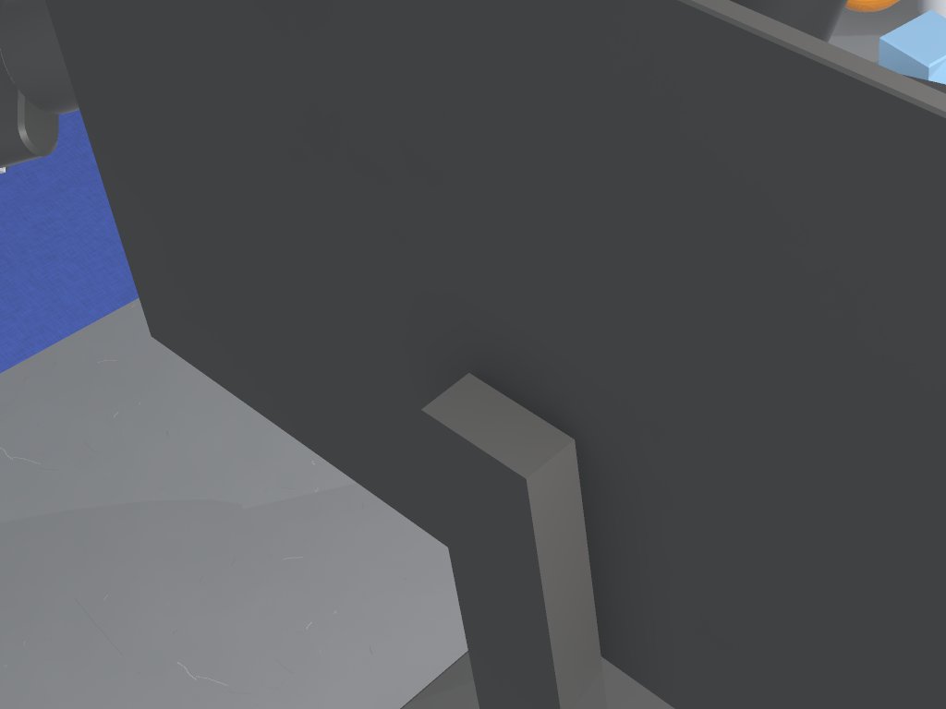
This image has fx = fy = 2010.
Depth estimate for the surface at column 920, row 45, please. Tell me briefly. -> It's about 1.262 meters away.
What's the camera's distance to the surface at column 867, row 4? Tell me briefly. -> The depth is 1.345 meters.
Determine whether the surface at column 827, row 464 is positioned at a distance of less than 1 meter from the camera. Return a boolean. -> true
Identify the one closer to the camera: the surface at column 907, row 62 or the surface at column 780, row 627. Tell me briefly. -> The surface at column 780, row 627 is nearer the lens.
